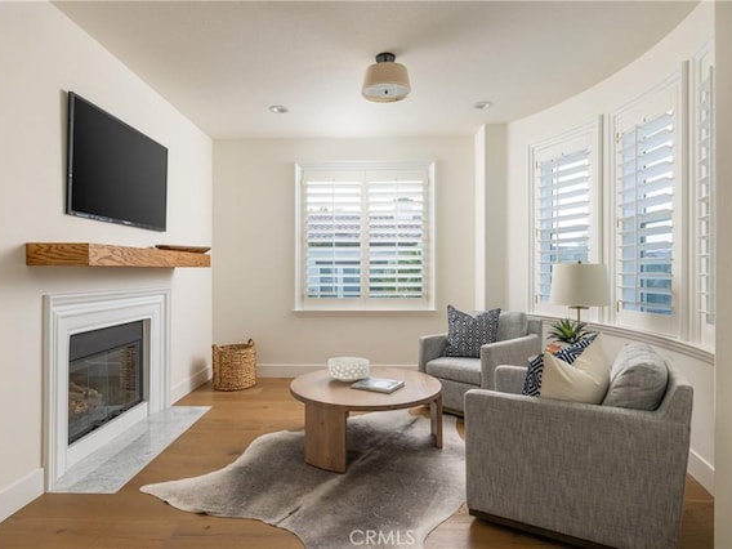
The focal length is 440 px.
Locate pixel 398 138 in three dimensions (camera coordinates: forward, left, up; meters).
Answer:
(4.95, -0.37, 1.52)

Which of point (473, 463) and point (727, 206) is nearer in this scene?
point (727, 206)

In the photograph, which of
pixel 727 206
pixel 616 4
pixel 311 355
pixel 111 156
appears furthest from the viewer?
pixel 311 355

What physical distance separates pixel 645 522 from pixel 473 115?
352 cm

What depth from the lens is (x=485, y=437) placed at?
2080 millimetres

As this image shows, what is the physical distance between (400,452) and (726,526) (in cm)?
166

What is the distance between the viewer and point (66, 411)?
2.54 meters

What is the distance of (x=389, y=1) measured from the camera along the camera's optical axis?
7.91ft

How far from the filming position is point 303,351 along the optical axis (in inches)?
195

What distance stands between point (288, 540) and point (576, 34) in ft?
10.7

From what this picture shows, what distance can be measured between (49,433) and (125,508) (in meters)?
0.63

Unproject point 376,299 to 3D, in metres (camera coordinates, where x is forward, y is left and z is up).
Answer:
(5.00, -0.12, -0.29)

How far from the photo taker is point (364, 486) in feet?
8.06

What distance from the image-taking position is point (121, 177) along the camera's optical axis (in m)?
3.05

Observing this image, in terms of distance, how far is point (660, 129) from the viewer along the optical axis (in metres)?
3.01

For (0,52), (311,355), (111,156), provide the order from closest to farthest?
(0,52) → (111,156) → (311,355)

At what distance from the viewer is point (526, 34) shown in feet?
9.07

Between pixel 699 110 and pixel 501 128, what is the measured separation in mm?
2058

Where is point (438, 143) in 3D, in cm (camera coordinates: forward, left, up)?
(495, -81, 146)

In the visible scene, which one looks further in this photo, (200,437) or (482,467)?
(200,437)

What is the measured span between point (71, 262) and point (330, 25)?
198cm

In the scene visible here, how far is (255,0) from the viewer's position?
2387 millimetres

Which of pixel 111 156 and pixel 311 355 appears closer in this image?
pixel 111 156
